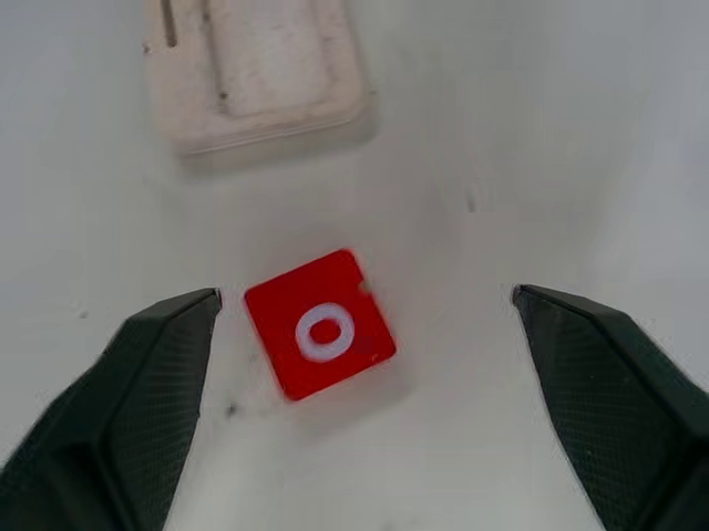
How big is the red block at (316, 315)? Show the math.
Physical size ≈ 3.3 cm
Edge pixels: (296, 270), (344, 379)
Apparent size = √((344 − 296)² + (379 − 270)²) = 119 px
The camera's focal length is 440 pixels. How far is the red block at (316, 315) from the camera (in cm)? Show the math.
Depth = focal length × physical size / apparent size = 440 × 3.3 / 119 = 12.2 cm
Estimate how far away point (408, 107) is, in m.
0.146
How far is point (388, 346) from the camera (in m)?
0.121
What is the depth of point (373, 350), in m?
0.120
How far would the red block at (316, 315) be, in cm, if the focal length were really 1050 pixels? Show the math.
Depth = focal length × physical size / apparent size = 1050 × 3.3 / 119 = 29.1 cm
